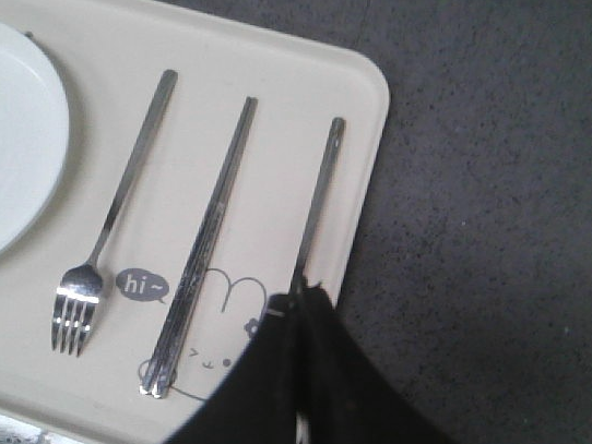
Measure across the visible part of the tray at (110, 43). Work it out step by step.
Physical size ≈ 27.1 cm
Edge pixels: (63, 434), (172, 6)
Apparent size = sqrt((172 - 63)^2 + (434 - 6)^2) = 442 px
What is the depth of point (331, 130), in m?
0.349
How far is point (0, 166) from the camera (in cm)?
33.9
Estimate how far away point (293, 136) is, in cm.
34.9
